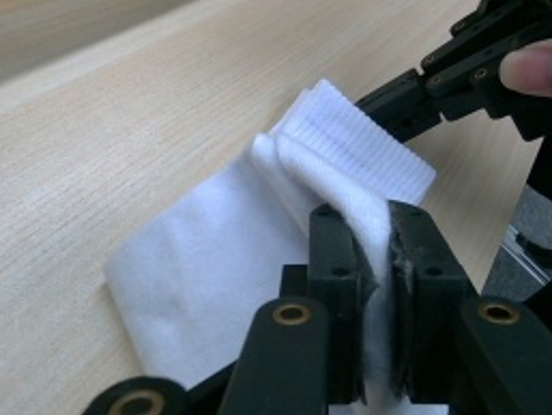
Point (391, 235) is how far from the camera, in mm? It's 99 millimetres away.
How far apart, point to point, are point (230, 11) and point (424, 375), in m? About 0.210 metres, straight-line.
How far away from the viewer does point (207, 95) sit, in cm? Roughly 20.9 centimetres.
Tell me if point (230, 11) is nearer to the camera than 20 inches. Yes
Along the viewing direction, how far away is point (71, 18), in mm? Point (71, 18) sits about 196 millimetres away.
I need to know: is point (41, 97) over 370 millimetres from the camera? No
